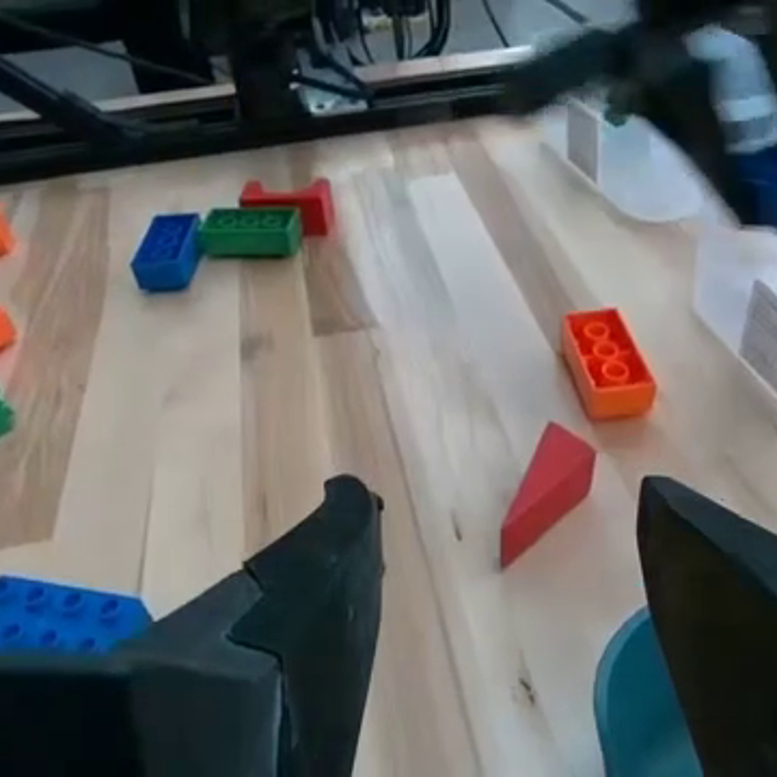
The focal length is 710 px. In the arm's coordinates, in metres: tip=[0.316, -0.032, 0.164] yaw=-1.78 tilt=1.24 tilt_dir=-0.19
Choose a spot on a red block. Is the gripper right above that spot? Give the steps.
Red block: pixel (553, 488)
Where the gripper would land: below the image
Offset right in the image ≈ 0.028 m
Offset up in the image ≈ 0.131 m
Image right, in the arm's axes = (cos(yaw), sin(yaw)) = (cos(-1.78), sin(-1.78)) = (-0.208, -0.978)
Image up, in the arm's axes = (-sin(yaw), cos(yaw)) = (0.978, -0.208)
Move = offset right * image right + offset up * image up = 0.028 * (-0.208, -0.978) + 0.131 * (0.978, -0.208) = (0.122, -0.055) m
Goal = tip + move = (0.316, -0.032) + (0.122, -0.055) = (0.438, -0.087) m
Distance to move = sqrt(0.122^2 + (-0.055)^2) = 0.134 m
Lined up (within 0.02 m)? 0.134 >= 0.02, so no
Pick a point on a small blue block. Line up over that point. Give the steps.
Small blue block: pixel (165, 260)
Where the gripper would land: below the image
Offset right in the image ≈ -0.195 m
Offset up in the image ≈ 0.333 m
Image right, in the arm's axes = (cos(yaw), sin(yaw)) = (cos(-1.78), sin(-1.78)) = (-0.208, -0.978)
Image up, in the arm's axes = (-sin(yaw), cos(yaw)) = (0.978, -0.208)
Move = offset right * image right + offset up * image up = -0.195 * (-0.208, -0.978) + 0.333 * (0.978, -0.208) = (0.366, 0.121) m
Goal = tip + move = (0.316, -0.032) + (0.366, 0.121) = (0.682, 0.089) m
Distance to move = sqrt(0.366^2 + 0.121^2) = 0.385 m
Lined up to begin with (within 0.02 m)? 0.385 >= 0.02, so no
